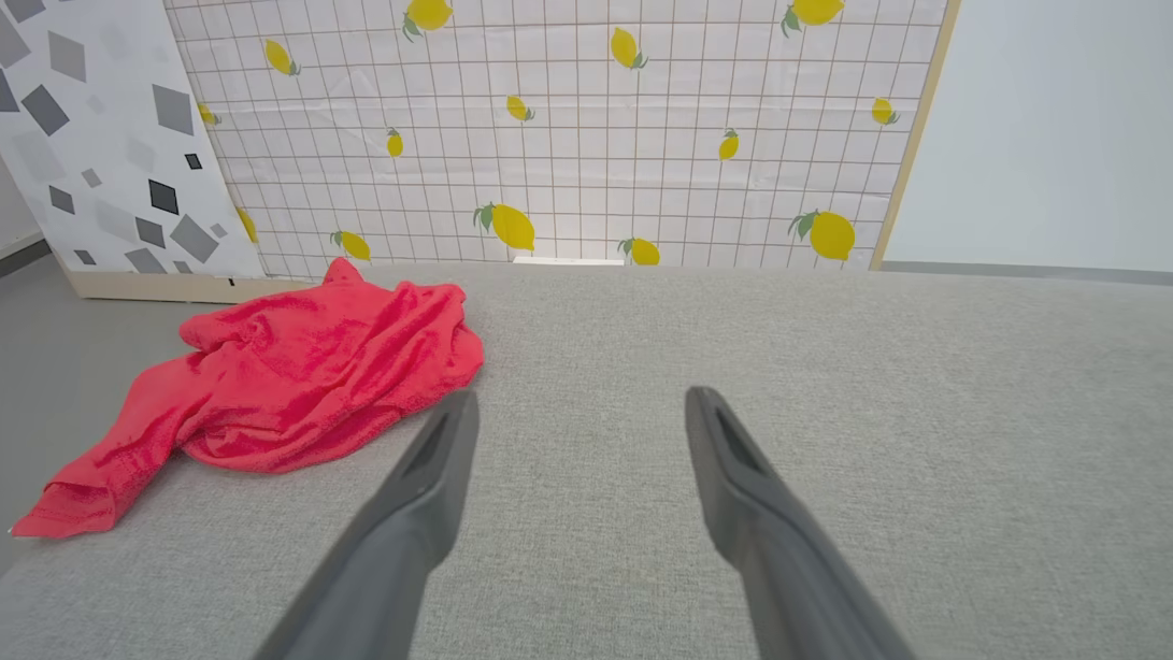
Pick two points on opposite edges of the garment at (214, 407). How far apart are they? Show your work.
True span ≈ 25.0 cm
Opposite edges: (60, 470), (463, 308)
Span in pixels = √((463 − 60)² + (470 − 308)²) = 434 px
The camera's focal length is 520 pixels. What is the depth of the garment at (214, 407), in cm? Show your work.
Depth = focal length × true span / span in pixels = 520 × 25.0 / 434 = 30.0 cm
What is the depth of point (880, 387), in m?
0.323
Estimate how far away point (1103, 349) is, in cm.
35.1
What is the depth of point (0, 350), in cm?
111.3
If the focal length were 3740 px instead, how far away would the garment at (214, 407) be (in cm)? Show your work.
Depth = focal length × true span / span in pixels = 3740 × 25.0 / 434 = 215.4 cm
